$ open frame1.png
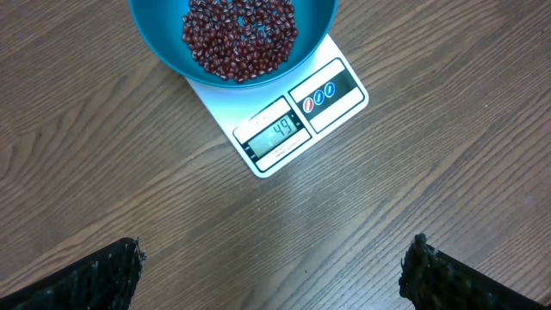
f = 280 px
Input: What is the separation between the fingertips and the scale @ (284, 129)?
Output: Looks like 21.6 centimetres.
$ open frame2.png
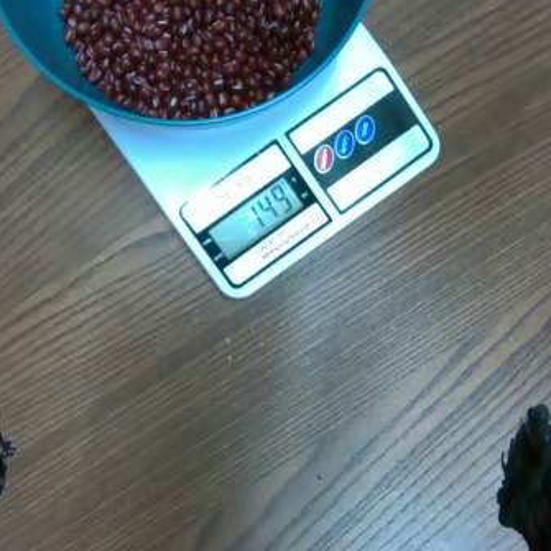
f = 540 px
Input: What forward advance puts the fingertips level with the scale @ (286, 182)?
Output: It's 21.9 centimetres.
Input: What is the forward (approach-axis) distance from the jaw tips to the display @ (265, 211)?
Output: I'd say 21.3 centimetres.
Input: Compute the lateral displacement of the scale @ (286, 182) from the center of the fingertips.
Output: Looks like 1.3 centimetres to the right.
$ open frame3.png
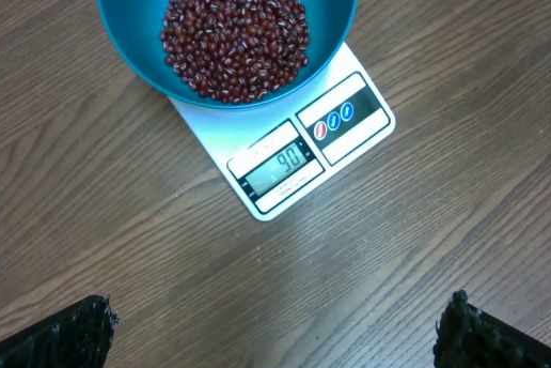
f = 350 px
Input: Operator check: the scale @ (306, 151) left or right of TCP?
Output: Hmm, right.
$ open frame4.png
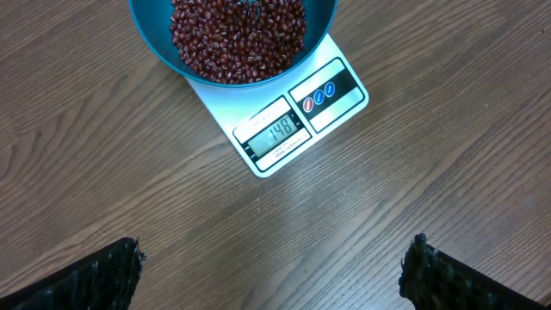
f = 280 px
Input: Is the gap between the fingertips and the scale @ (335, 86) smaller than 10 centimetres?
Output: no
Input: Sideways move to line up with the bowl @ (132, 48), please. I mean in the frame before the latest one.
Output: About 10.1 centimetres to the left.
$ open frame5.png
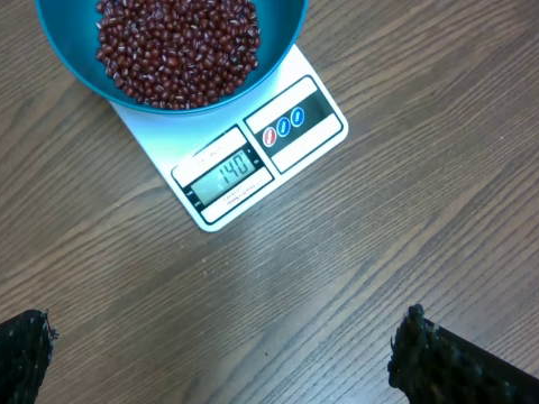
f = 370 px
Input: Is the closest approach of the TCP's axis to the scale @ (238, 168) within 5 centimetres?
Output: yes
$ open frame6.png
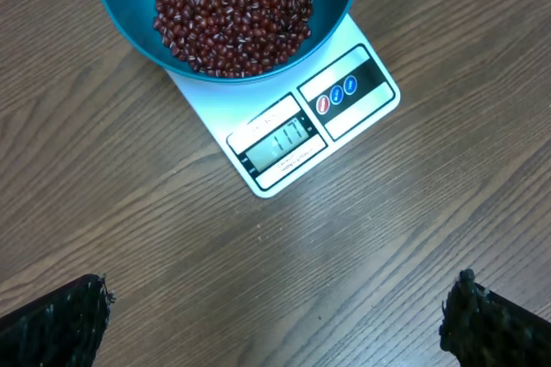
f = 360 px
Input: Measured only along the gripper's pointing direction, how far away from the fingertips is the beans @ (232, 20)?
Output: I'd say 21.8 centimetres.
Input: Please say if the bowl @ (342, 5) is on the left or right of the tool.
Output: It's right for the bowl @ (342, 5).
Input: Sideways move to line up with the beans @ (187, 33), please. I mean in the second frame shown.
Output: That's 3.7 centimetres to the left.
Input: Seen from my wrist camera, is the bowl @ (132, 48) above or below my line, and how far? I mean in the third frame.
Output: It's 5.7 centimetres up.
